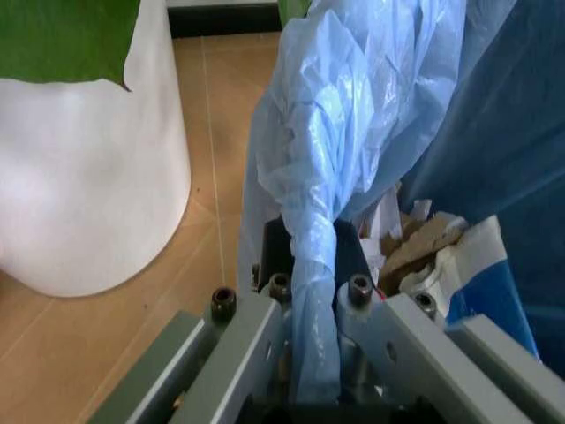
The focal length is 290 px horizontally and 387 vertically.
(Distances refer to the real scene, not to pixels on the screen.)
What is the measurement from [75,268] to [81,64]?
0.33 metres

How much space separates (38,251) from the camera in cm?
37.4

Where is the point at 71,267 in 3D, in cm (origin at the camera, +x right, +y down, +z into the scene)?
(-30.1, 6.0, 41.1)

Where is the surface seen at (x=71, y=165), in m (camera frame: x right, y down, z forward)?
(-0.225, -0.037, 0.305)

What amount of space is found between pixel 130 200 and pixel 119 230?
0.141 feet

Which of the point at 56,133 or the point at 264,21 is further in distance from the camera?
the point at 264,21

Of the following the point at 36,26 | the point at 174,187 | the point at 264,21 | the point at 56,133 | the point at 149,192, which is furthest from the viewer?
the point at 264,21

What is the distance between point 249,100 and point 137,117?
384mm

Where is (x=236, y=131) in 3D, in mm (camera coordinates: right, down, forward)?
(-101, -137, 650)

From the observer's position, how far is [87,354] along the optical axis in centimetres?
44.2

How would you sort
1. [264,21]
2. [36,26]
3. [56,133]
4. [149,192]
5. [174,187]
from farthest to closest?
[264,21]
[174,187]
[149,192]
[56,133]
[36,26]

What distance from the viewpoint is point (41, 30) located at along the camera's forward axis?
0.15m

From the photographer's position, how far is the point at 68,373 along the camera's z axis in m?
0.43

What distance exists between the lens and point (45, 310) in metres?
0.46

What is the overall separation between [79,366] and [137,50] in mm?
368

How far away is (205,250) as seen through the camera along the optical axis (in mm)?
529

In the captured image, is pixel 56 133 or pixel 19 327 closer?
pixel 56 133

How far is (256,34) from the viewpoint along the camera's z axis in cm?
79.9

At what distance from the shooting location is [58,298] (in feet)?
1.55

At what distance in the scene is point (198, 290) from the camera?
0.50 meters

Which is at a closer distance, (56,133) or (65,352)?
(56,133)

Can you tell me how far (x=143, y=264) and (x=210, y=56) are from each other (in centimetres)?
45.4

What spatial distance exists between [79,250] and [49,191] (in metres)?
0.10
